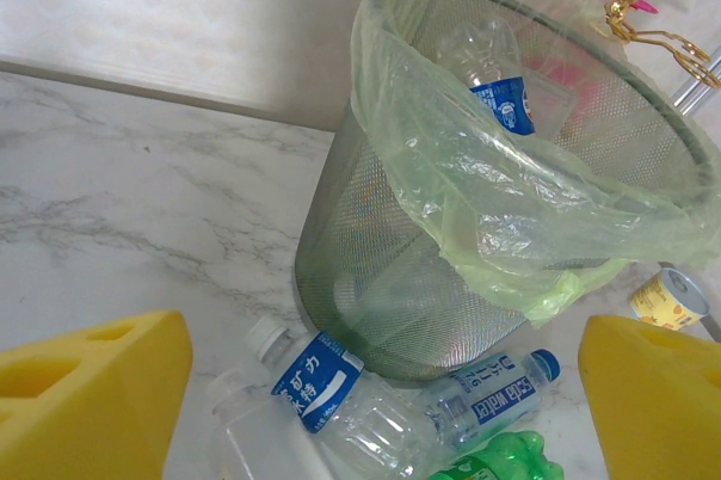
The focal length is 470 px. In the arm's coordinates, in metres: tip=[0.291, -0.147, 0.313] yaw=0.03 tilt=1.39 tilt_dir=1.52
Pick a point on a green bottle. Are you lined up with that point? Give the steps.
Green bottle: at (513, 456)
Going straight down, the gripper lands: below the image
Gap right in the image ≈ 0.217 m
Gap up in the image ≈ 0.090 m
Image right, in the arm's axes = (cos(yaw), sin(yaw)) = (cos(0.03), sin(0.03)) = (1.000, 0.030)
Image up, in the arm's axes = (-sin(yaw), cos(yaw)) = (-0.030, 1.000)
Move = gap right * image right + gap up * image up = 0.217 * (1.000, 0.030) + 0.090 * (-0.030, 1.000) = (0.214, 0.097) m
Goal = tip + move = (0.291, -0.147) + (0.214, 0.097) = (0.505, -0.050) m
Distance to move = sqrt(0.214^2 + 0.097^2) = 0.235 m
Lined up (within 0.02 m)? 0.235 >= 0.02, so no
